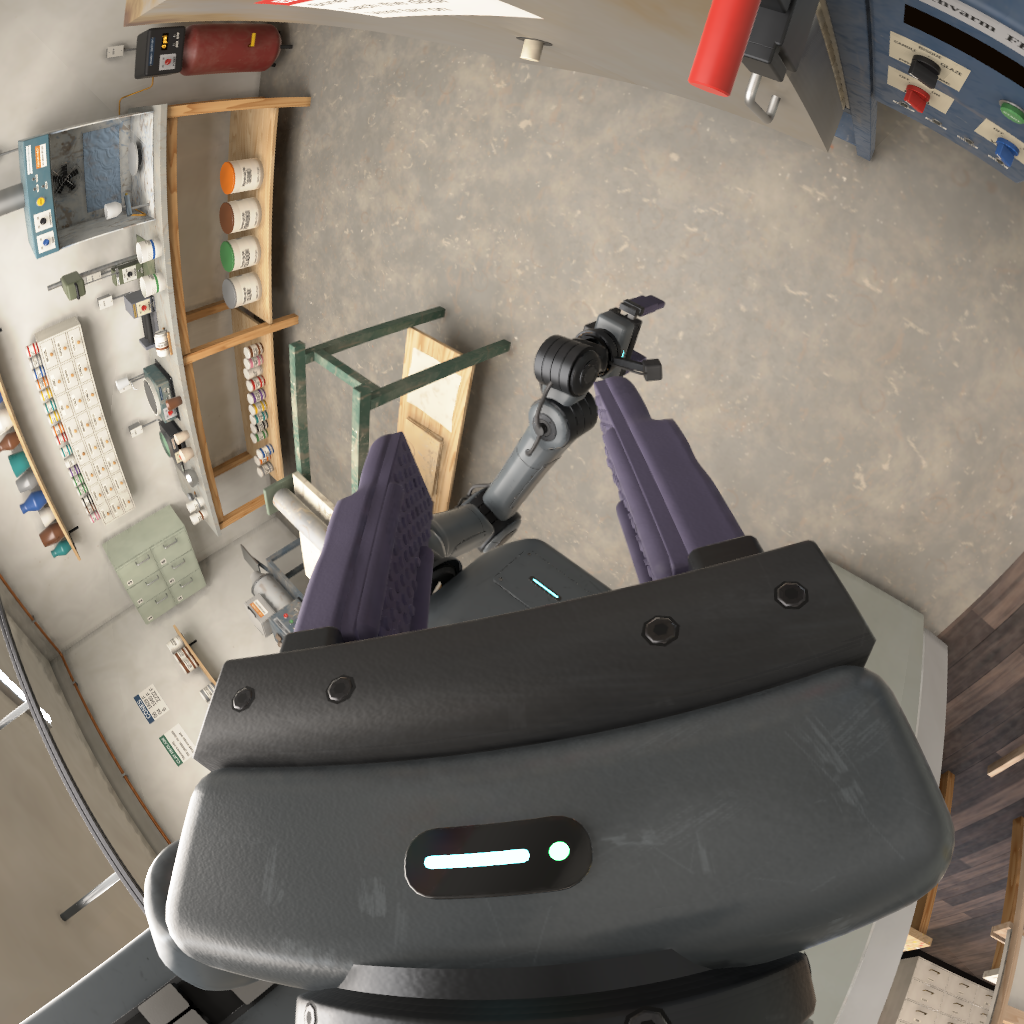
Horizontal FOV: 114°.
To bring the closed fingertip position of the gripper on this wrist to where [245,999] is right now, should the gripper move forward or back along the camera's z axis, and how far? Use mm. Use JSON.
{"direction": "forward", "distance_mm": 73}

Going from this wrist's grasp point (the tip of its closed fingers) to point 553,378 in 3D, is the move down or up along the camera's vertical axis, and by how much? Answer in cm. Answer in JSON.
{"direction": "up", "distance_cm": 14.9}

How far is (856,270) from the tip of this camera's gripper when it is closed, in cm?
164.3

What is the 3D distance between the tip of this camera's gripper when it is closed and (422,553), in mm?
41

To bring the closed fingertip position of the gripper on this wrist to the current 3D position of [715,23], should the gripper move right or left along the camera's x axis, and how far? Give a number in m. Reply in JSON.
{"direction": "right", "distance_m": 0.095}

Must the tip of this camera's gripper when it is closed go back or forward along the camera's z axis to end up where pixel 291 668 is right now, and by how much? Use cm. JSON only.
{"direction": "back", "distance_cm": 8.2}

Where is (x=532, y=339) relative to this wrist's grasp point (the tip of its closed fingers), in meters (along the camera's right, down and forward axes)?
(0.087, -0.706, 1.938)

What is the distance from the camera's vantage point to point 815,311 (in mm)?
1352

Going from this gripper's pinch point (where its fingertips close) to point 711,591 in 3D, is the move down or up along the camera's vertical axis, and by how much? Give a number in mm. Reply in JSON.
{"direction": "down", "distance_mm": 30}

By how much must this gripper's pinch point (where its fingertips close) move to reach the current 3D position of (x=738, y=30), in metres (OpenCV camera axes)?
(0.106, -0.202, -0.005)

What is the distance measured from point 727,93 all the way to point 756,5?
0.175 ft

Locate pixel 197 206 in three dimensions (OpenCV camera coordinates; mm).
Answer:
(-2043, -1985, 2508)

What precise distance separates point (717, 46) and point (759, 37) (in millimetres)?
67

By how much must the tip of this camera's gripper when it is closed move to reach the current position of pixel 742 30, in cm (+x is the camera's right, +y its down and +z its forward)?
(10.8, -20.3, -0.5)

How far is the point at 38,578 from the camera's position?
281.1 cm

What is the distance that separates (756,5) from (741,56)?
0.031 meters

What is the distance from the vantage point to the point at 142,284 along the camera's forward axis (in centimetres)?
211.1

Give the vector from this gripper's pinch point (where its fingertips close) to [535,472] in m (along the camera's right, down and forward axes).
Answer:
(0.036, -0.039, 0.610)

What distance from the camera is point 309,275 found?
9.190 feet

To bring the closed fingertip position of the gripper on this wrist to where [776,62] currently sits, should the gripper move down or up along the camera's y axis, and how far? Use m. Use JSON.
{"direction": "up", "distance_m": 0.236}
